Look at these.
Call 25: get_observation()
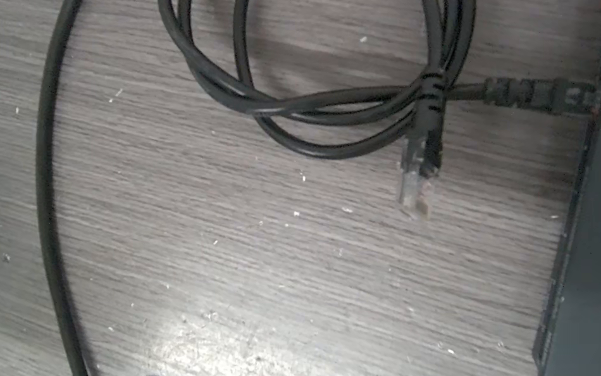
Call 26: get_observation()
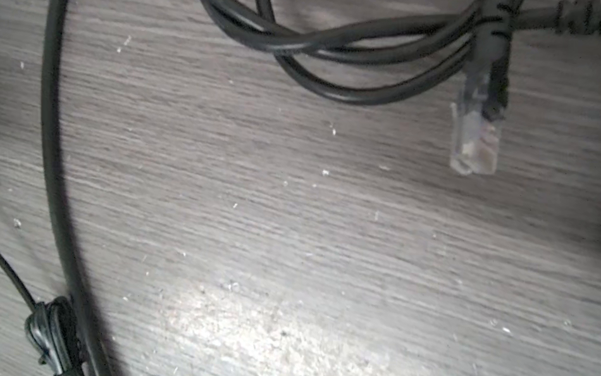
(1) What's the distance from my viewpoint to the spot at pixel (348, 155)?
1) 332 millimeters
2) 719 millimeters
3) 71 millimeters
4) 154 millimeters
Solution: 4)
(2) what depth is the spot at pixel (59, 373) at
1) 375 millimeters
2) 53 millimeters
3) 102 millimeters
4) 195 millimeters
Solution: 4)
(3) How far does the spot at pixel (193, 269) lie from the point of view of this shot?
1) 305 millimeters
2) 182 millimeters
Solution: 2)
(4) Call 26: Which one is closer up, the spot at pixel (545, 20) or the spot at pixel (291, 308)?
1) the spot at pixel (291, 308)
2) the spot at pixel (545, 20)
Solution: 2)
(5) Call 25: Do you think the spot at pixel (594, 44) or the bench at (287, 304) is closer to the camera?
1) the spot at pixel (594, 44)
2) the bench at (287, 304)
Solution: 1)
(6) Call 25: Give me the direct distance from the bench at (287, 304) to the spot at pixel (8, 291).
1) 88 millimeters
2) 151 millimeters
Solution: 2)
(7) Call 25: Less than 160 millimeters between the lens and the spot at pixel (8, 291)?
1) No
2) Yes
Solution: 1)
